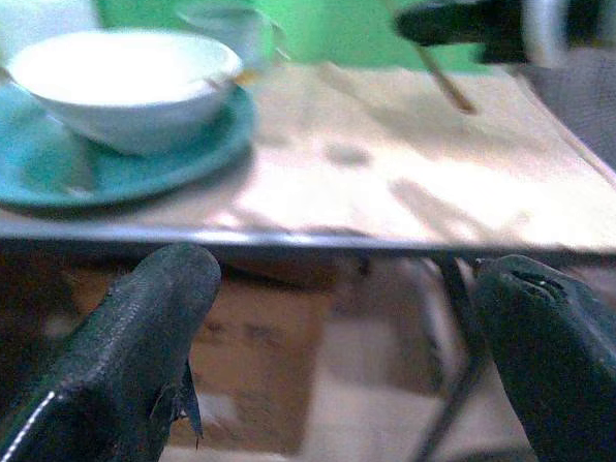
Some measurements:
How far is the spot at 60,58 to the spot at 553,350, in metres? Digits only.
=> 0.393
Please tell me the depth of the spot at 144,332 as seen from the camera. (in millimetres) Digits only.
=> 66
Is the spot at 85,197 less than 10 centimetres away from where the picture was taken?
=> No
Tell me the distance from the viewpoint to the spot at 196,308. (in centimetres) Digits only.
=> 8.7
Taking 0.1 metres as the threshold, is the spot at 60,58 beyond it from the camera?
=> Yes
